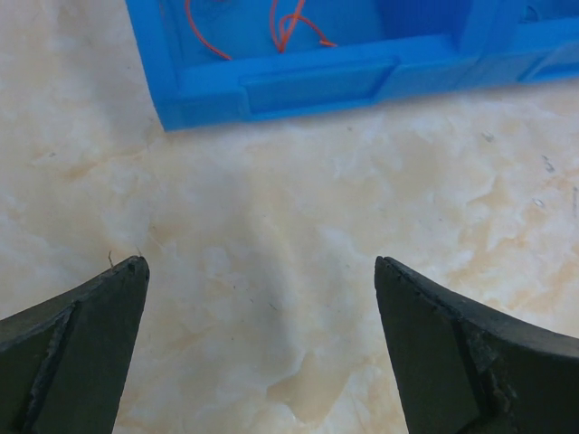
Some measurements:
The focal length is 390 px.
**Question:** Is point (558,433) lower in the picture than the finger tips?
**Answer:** Yes.

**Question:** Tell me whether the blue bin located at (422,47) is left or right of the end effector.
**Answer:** Easy: right.

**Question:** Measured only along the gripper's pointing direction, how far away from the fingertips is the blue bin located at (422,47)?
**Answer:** Around 9.3 centimeters to go.

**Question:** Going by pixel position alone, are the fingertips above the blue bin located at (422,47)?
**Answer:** No.

